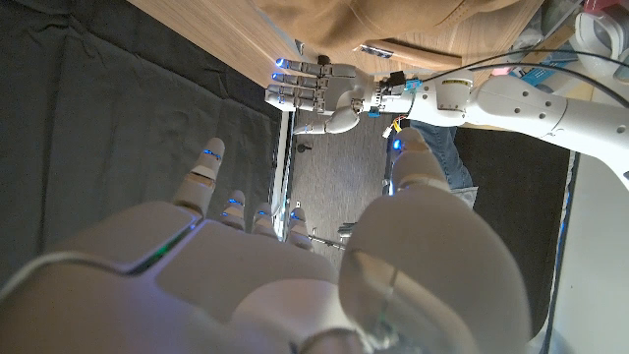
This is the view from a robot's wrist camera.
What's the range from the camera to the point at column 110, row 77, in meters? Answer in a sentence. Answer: The photo places the point at column 110, row 77 at a depth of 0.527 meters.
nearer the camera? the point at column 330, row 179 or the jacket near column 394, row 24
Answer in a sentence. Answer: Of the point at column 330, row 179 and the jacket near column 394, row 24, nearest the camera position is the jacket near column 394, row 24.
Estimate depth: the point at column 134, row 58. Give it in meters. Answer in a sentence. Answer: The point at column 134, row 58 has a depth from the camera of 0.556 meters.
